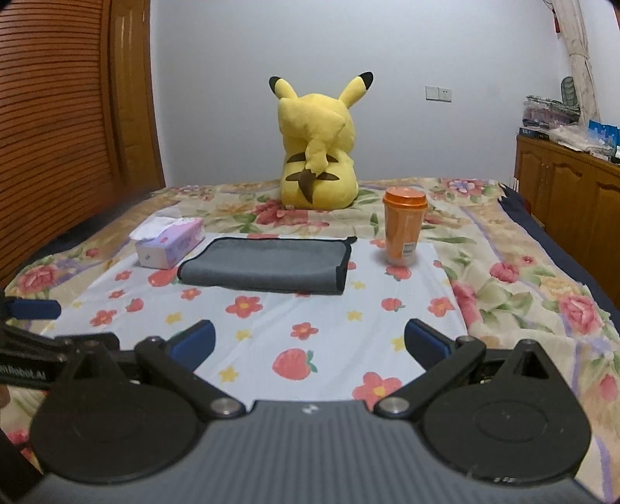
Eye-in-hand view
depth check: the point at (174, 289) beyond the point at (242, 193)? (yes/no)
No

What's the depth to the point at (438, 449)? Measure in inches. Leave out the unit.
1.6

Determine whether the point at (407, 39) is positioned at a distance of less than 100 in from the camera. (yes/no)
Yes

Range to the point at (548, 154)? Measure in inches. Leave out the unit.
44.1

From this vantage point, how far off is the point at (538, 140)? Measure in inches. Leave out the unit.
47.1

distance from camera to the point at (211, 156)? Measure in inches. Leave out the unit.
73.9

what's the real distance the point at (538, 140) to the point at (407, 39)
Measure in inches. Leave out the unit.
39.3

